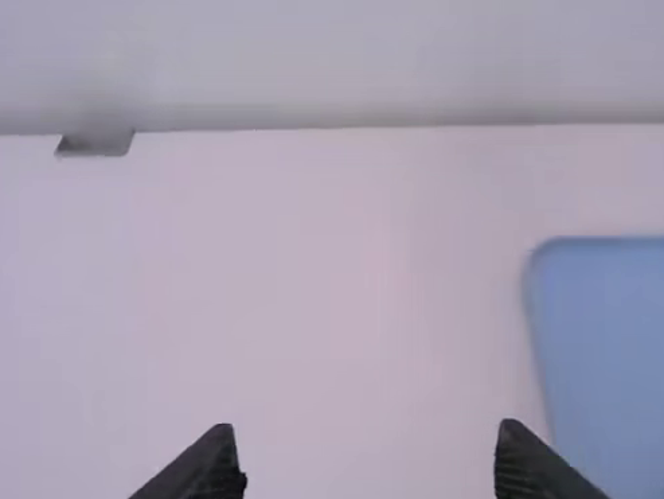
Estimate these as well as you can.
Input: From this vantage point, how far off is pixel (x=641, y=27)?
Output: 16.5 inches
Input: What depth would a depth sensor at the camera report for pixel (x=444, y=78)?
Output: 18.3 inches
Input: is pixel (x=110, y=31) further away than 8 inches from cam
(Y/N)
Output: Y
Input: I need to know: is pixel (x=305, y=330) over 27 inches from the camera? (Y/N)
Output: N
Input: Give the depth of pixel (x=377, y=245) relative to the camera.
Output: 15.8 inches
Input: Estimate, in the real 3D scene, the distance from pixel (x=305, y=330) to pixel (x=444, y=78).
Output: 10.2 inches
